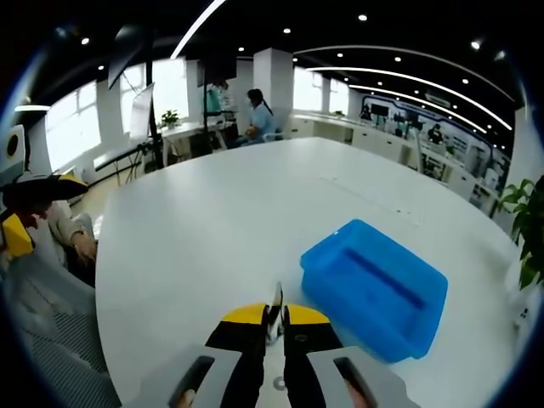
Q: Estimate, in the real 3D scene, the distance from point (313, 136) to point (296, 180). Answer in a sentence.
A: Measured in 3D, the distance from point (313, 136) to point (296, 180) is 2.665 m.
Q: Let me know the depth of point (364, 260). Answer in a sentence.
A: From the lens, point (364, 260) is about 0.235 m away.
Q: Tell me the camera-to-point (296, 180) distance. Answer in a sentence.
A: Along the camera's viewing axis, point (296, 180) is 0.468 m out.
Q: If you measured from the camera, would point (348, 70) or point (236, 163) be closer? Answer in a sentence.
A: When point (348, 70) and point (236, 163) are compared by distance to the camera, the closer is point (236, 163).
